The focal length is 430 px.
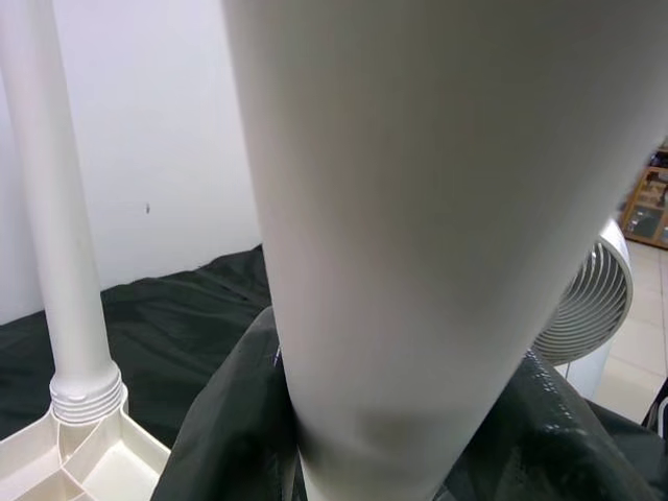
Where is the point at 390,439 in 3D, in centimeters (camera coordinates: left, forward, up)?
(-0.8, 6.0, -2.7)

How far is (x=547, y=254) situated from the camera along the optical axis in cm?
5.2

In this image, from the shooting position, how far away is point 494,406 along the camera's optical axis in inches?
2.43

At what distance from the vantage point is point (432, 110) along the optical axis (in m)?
0.042

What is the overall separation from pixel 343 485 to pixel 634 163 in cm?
6.3

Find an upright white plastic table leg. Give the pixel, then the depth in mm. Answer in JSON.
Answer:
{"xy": [407, 240], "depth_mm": 51}

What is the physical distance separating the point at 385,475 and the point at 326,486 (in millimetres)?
13

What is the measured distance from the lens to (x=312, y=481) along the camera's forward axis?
0.248 ft

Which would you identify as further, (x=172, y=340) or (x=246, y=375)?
(x=172, y=340)

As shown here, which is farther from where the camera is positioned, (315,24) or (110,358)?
(110,358)

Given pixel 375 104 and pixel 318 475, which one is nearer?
pixel 375 104

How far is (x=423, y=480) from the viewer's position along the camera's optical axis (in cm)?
6.7

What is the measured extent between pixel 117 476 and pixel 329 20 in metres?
0.356

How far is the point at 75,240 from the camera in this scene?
0.283 m

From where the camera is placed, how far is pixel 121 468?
0.307 meters

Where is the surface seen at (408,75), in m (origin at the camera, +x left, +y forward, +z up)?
(-0.007, 0.041, 0.017)

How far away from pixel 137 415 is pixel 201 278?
0.240 m

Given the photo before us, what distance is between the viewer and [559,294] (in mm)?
61
